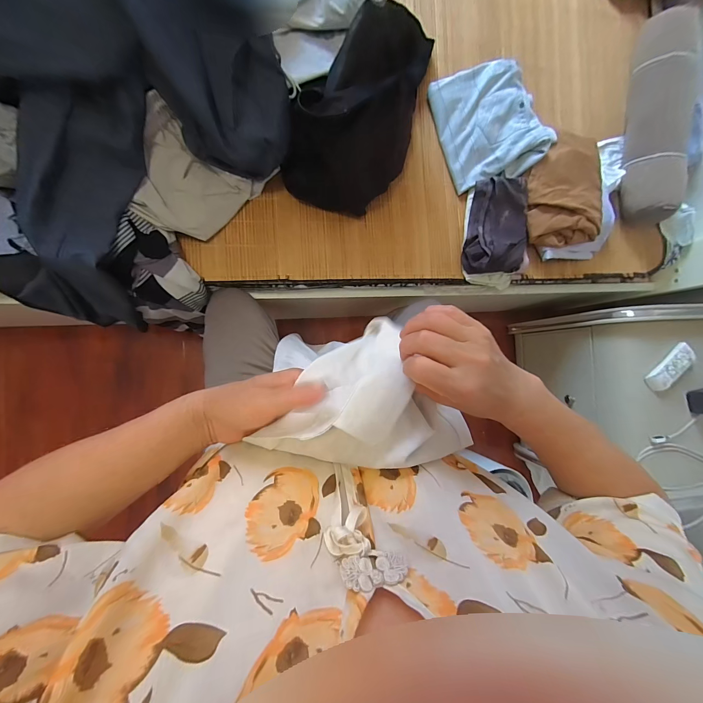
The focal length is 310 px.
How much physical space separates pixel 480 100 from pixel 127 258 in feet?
2.625

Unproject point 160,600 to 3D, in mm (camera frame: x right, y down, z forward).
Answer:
(-114, 149, 187)

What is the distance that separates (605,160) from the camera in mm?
775

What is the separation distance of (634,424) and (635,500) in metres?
0.629

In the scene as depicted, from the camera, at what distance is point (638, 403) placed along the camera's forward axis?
0.756 meters

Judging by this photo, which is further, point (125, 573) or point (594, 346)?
point (594, 346)

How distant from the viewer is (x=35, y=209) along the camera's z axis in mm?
469

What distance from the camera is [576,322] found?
2.838 feet

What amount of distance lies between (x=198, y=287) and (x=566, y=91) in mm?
1018

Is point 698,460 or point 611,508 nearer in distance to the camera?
point 611,508

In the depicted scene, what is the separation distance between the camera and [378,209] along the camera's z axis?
0.683 m

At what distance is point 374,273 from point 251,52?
40.9 cm

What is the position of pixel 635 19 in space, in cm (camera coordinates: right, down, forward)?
(72.7, -85.2, 80.1)

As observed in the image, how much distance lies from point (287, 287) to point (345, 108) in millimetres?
330

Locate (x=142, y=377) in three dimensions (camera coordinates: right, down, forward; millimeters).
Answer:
(-626, 77, 938)

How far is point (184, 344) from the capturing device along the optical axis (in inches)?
39.76

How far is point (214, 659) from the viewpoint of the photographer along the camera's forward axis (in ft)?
0.552

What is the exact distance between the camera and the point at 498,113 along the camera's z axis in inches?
27.26

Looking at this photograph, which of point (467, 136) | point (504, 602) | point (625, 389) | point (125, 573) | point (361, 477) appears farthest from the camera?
point (625, 389)

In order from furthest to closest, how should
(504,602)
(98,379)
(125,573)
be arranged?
(98,379) > (504,602) > (125,573)

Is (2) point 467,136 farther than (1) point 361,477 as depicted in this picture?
Yes

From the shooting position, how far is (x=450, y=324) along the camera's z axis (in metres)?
0.262

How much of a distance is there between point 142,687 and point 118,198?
2.055ft
